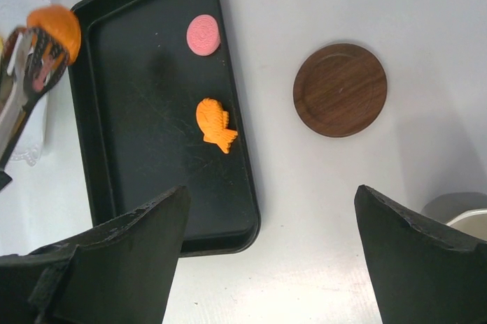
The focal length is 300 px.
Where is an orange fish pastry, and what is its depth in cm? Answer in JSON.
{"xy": [216, 123], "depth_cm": 32.7}
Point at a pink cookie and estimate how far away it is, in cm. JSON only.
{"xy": [203, 34], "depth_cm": 33.9}
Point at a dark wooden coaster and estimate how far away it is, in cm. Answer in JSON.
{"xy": [341, 89], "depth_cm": 28.7}
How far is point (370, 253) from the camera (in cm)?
12.5
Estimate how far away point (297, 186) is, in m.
0.31
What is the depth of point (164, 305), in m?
0.11
